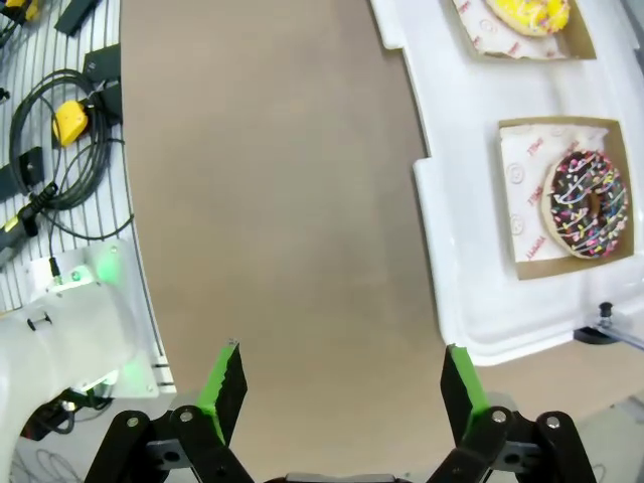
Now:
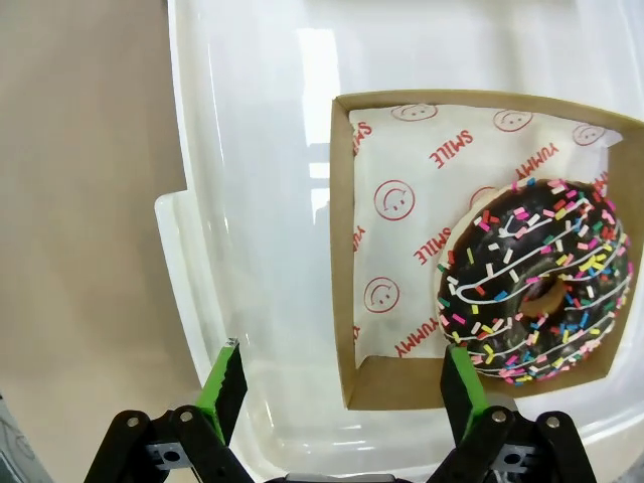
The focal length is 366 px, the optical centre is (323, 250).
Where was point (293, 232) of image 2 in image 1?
[474, 191]
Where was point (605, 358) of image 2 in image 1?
[628, 243]
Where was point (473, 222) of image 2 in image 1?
[557, 170]
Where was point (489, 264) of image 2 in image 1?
[569, 183]
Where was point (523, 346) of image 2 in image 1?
[592, 226]
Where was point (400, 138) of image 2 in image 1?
[514, 142]
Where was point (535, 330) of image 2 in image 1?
[594, 219]
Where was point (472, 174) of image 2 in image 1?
[546, 157]
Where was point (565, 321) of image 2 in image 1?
[605, 212]
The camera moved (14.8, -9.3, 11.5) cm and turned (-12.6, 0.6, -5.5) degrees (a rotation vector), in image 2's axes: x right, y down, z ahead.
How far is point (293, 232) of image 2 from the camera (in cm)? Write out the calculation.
Match in image 1: (474, 191)
Lens distortion: too large to triangulate
Estimated depth ≈ 16.3 cm
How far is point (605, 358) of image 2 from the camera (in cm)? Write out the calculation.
Match in image 1: (628, 243)
Lens distortion: too large to triangulate
Estimated depth ≈ 13.9 cm
